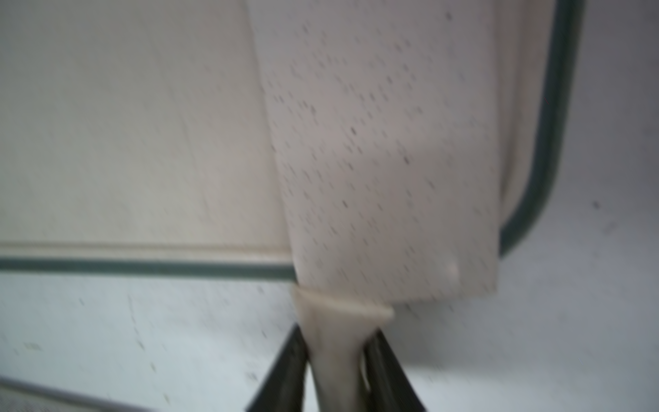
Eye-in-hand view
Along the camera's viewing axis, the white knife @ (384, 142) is 7.1 centimetres out.
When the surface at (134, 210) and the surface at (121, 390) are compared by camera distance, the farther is the surface at (121, 390).
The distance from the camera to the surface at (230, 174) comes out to 8.3 centimetres.
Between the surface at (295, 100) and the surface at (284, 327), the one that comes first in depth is the surface at (295, 100).
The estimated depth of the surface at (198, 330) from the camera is 10.6 centimetres.
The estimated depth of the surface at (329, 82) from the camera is 6.9 centimetres.
